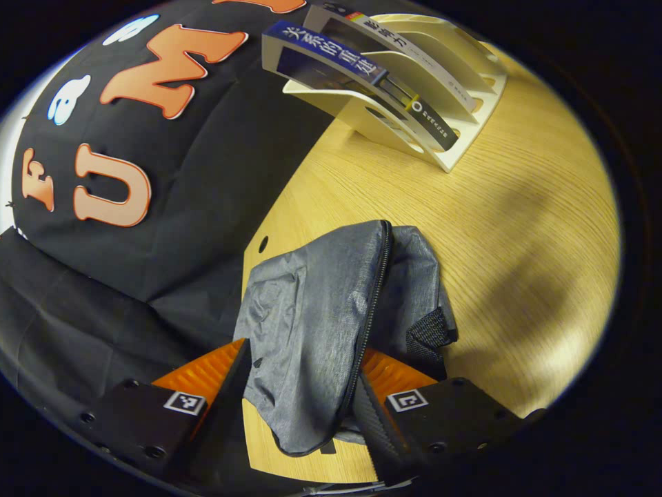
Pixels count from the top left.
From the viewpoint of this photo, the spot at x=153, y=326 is 26 inches away.
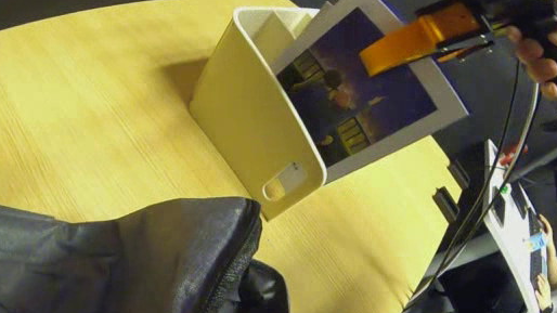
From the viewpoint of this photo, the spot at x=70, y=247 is 10 inches away.
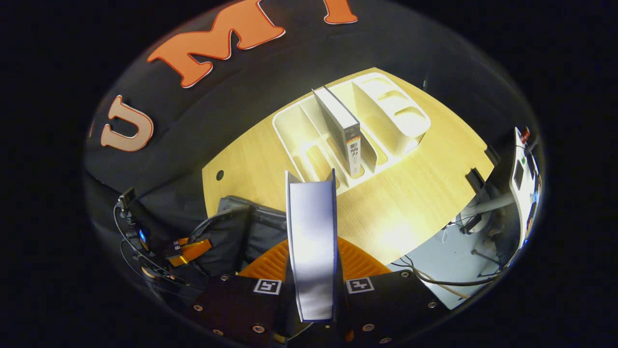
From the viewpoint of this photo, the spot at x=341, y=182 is 17 inches away.
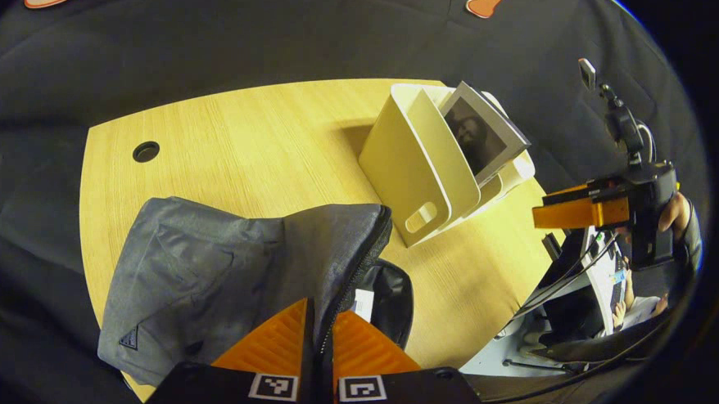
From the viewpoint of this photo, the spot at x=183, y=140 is 16 inches away.
